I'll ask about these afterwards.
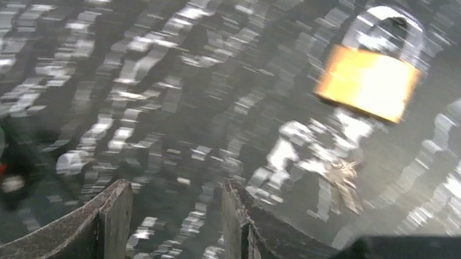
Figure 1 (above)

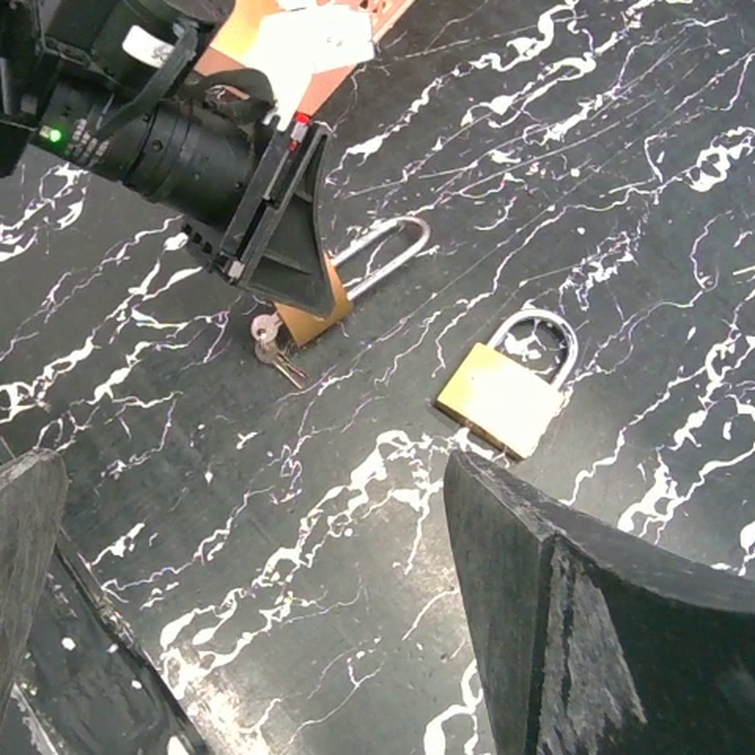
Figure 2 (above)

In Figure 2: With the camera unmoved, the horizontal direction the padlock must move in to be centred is left.
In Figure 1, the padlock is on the right.
